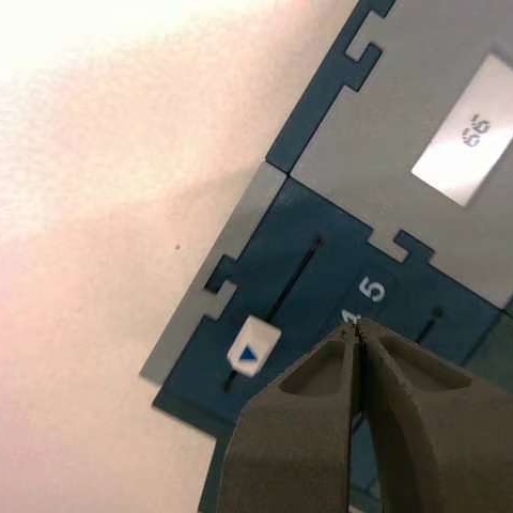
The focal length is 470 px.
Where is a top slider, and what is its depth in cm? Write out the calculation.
Position in the image: (252, 347)
Edges: (238, 372), (266, 322)
Size in the image = sqrt((266 - 238)^2 + (372 - 322)^2) = 57 px
Physical size: about 2.2 cm
Depth = focal length * physical size / size in the image = 470 * 2.2 / 57 = 18.1 cm
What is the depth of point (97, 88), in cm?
23.8
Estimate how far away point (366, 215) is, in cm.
17.3
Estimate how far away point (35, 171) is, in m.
0.247
